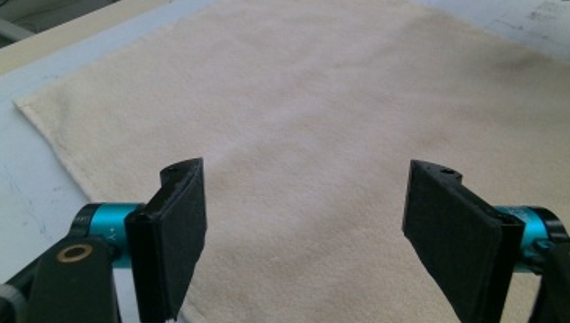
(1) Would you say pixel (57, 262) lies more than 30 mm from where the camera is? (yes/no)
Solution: Yes.
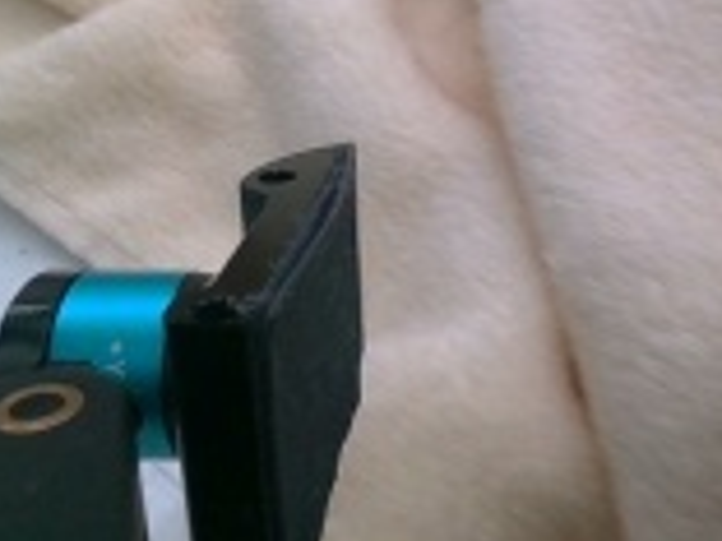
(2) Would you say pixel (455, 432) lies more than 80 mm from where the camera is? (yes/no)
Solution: Yes.
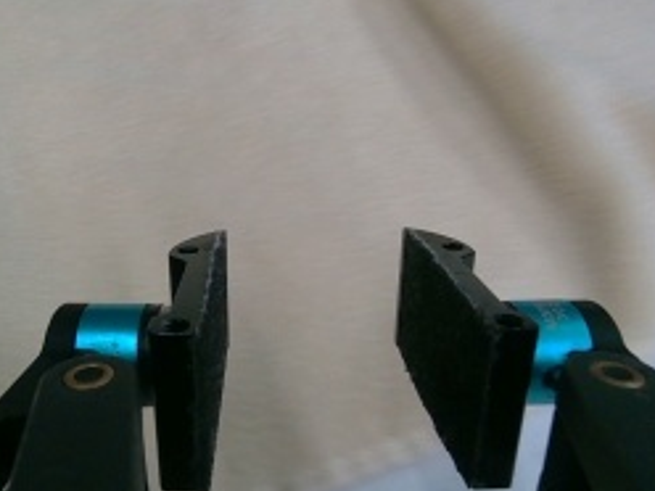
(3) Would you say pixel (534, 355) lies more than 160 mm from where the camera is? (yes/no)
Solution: No.
